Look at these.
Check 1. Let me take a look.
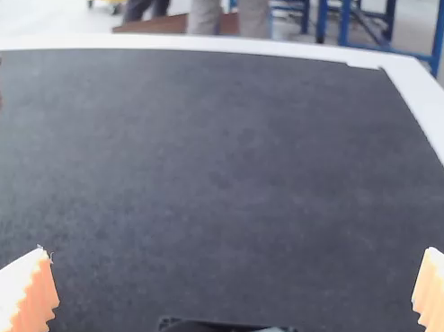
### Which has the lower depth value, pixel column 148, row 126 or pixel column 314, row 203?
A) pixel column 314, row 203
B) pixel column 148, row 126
A

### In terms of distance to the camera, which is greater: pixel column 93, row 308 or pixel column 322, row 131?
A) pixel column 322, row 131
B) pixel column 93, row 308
A

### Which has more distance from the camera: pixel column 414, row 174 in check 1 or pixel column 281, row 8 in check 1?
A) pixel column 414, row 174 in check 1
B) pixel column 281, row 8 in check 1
B

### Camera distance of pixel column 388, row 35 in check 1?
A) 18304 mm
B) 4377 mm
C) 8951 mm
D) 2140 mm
B

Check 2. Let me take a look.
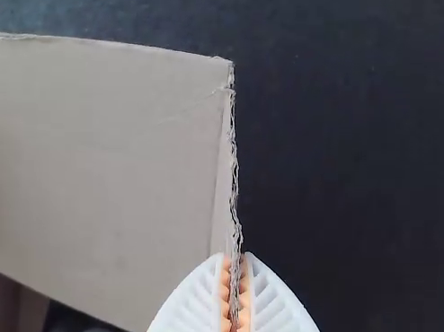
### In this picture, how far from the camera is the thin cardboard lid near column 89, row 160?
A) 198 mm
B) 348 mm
A

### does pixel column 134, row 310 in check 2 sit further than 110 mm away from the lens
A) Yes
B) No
A

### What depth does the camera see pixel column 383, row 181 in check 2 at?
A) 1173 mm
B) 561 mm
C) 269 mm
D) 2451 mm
C

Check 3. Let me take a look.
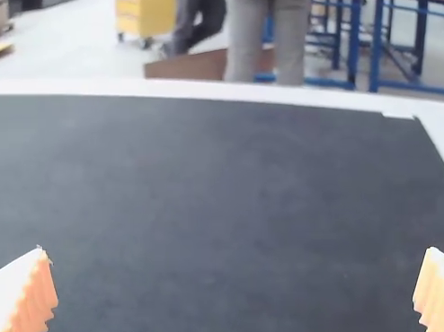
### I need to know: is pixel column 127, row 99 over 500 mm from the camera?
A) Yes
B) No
A

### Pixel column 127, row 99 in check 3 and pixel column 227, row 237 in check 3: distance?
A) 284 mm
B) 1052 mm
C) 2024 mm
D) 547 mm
D

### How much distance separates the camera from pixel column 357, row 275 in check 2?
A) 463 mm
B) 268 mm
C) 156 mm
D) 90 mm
B

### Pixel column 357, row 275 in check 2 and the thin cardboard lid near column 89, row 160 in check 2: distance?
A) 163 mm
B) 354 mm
A

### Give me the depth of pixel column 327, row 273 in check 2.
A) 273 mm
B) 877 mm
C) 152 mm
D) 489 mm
A

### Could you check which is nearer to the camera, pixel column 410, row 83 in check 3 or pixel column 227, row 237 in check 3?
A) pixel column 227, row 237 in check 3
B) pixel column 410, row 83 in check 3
A

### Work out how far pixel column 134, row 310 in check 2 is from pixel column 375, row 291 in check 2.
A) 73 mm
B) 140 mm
B

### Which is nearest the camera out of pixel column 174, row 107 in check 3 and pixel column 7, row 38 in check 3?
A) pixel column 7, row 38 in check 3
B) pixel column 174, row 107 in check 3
B

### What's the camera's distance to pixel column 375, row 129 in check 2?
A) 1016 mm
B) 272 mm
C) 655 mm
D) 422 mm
B

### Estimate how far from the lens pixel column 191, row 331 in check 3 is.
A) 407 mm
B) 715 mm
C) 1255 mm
A

